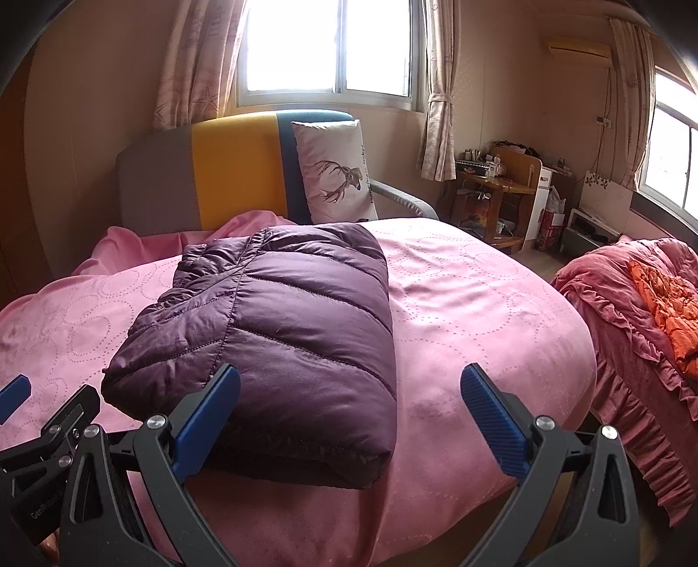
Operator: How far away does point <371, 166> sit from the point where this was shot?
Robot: Roughly 1538 mm.
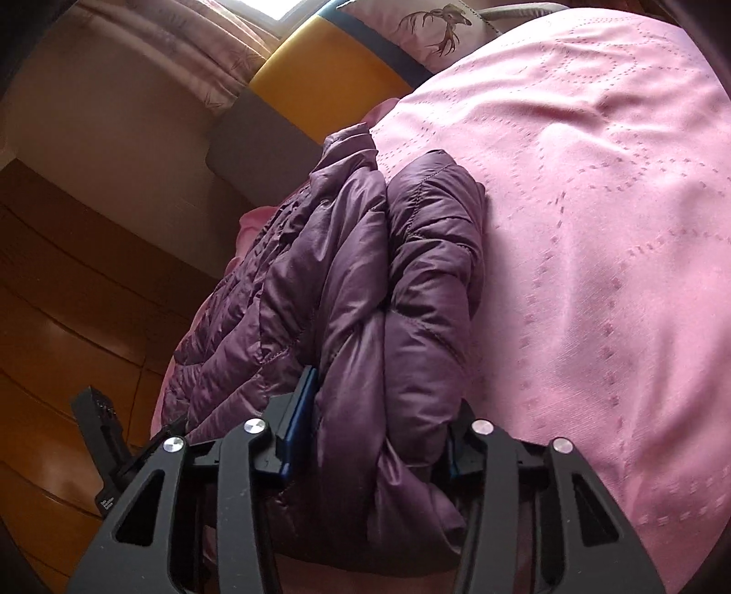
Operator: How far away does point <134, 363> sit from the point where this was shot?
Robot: Roughly 1017 mm.
